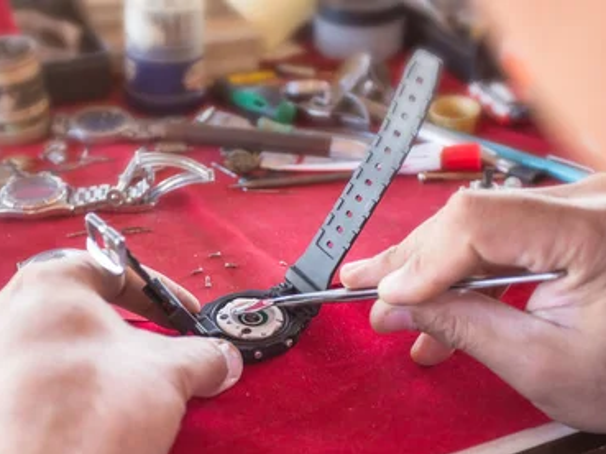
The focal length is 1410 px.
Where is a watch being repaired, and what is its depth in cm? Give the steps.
Pixel: (319, 250)
Edge pixels: (178, 329), (440, 69)
Size in pixels = sqrt((440 - 178)^2 + (329 - 69)^2) = 369 px
Real size: about 13.7 cm
Distance from the camera = focal length * real size / size in pixels = 1410 * 13.7 / 369 = 52.3 cm
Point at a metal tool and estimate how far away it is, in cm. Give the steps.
Pixel: (373, 291)
Edge pixels: (232, 311), (564, 275)
Size in pixels = sqrt((564 - 232)^2 + (311 - 275)^2) = 334 px
Real size: about 12.3 cm
Distance from the camera = focal length * real size / size in pixels = 1410 * 12.3 / 334 = 51.9 cm
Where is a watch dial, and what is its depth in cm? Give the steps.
Pixel: (248, 321)
Edge pixels: (215, 318), (283, 324)
Size in pixels = sqrt((283 - 215)^2 + (324 - 318)^2) = 68 px
Real size: about 2.5 cm
Distance from the camera = focal length * real size / size in pixels = 1410 * 2.5 / 68 = 51.8 cm
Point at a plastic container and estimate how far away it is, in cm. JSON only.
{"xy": [9, 89], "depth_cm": 66.2}
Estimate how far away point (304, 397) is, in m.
0.497
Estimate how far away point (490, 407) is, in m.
0.495
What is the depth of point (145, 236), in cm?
60.0
